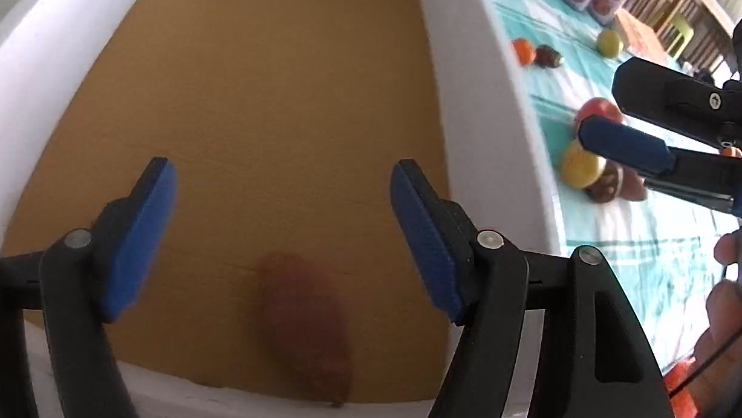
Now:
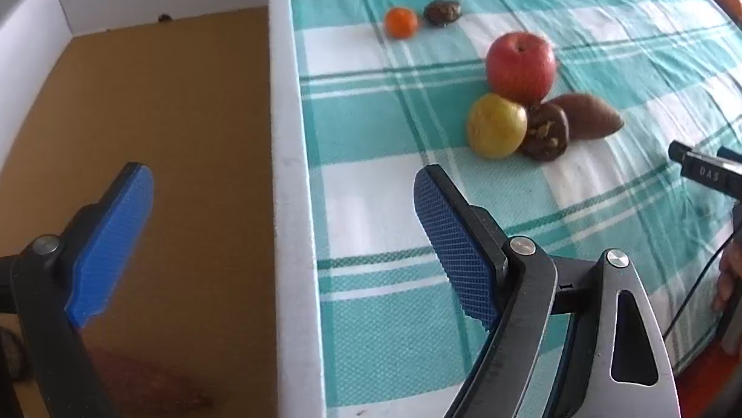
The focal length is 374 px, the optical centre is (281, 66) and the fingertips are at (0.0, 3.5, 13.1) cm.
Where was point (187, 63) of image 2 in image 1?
[335, 4]
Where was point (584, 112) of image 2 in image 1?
[629, 177]
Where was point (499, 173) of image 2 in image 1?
[573, 199]
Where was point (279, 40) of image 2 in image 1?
[505, 37]
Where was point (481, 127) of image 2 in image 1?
[578, 160]
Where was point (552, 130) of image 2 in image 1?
[612, 181]
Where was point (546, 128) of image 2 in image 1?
[609, 178]
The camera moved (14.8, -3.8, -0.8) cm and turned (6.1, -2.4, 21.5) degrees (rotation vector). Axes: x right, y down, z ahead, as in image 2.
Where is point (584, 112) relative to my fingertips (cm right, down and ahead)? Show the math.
Match in image 1: (629, 177)
Lens distortion: too large to triangulate
Depth by eye ≈ 22.9 cm
Right of the camera ≈ 24.8 cm
Down from the camera ≈ 3.8 cm
From the fingertips = (right, down, depth) - fingertips = (24.8, 3.8, 22.9) - (0.0, 3.5, 13.1) = (24.8, 0.3, 9.8) cm
Would the fingertips close on that exact spot? no
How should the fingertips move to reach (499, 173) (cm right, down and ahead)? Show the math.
Match in image 1: (573, 199)
Lens distortion: too large to triangulate
Depth by eye ≈ 24.2 cm
Right of the camera ≈ 16.7 cm
Down from the camera ≈ 8.2 cm
From the fingertips = (right, down, depth) - fingertips = (16.7, 8.2, 24.2) - (0.0, 3.5, 13.1) = (16.7, 4.7, 11.1) cm
Would the fingertips close on that exact spot? no
